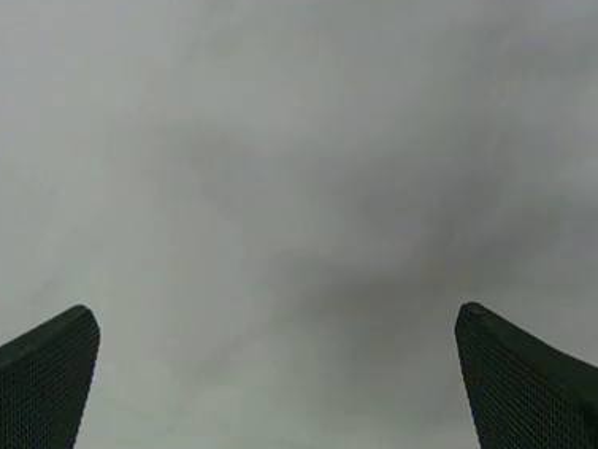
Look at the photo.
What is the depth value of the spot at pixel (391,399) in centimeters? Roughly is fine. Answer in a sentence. The camera depth at the spot at pixel (391,399) is 21 centimetres.
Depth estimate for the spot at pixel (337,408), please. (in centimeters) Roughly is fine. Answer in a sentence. From the lens, the spot at pixel (337,408) is about 22 centimetres away.
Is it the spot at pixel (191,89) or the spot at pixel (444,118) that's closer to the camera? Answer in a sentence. In the comparison between the spot at pixel (191,89) and the spot at pixel (444,118), the closer to the camera is the spot at pixel (444,118).
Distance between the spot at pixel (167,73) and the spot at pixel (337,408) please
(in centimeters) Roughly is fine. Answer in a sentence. Taking depth into account, the spot at pixel (167,73) and the spot at pixel (337,408) are 13 centimetres apart.
